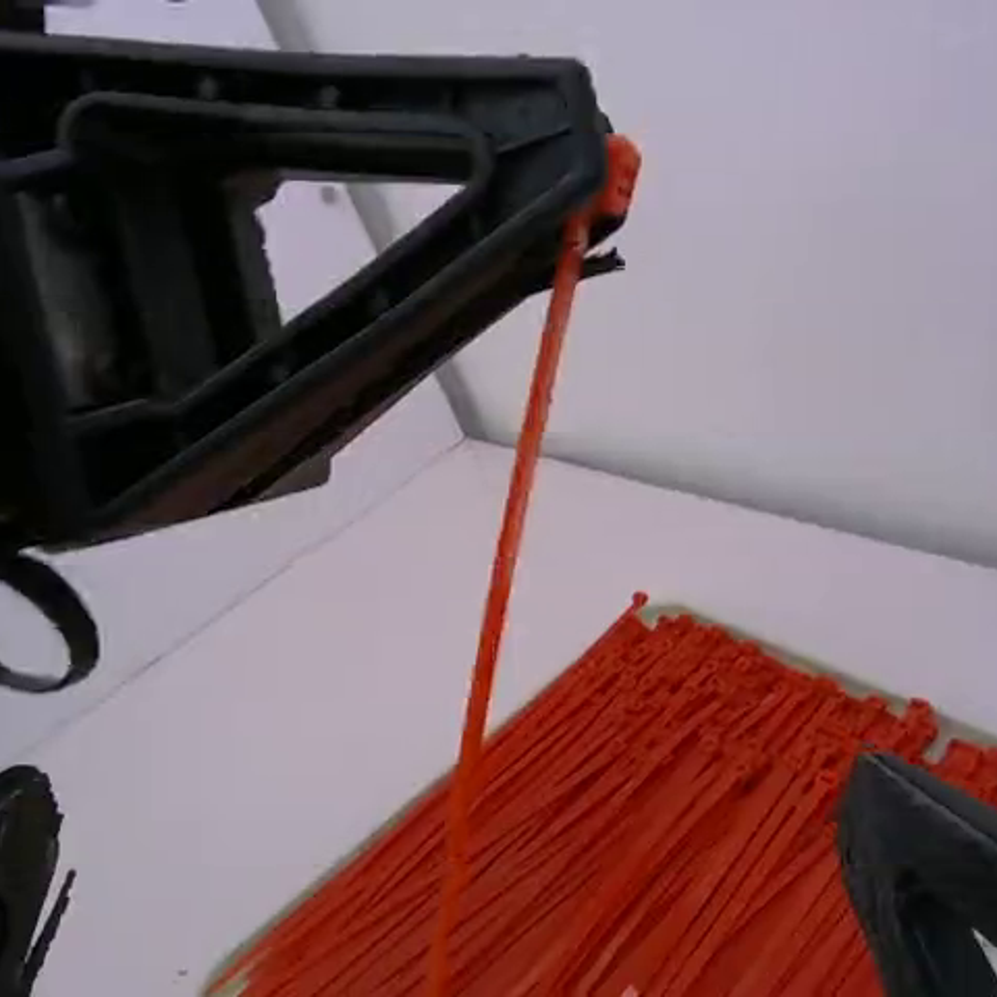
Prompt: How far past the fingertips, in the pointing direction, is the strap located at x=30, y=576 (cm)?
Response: 3.7cm

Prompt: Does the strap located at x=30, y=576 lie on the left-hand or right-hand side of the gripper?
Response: left

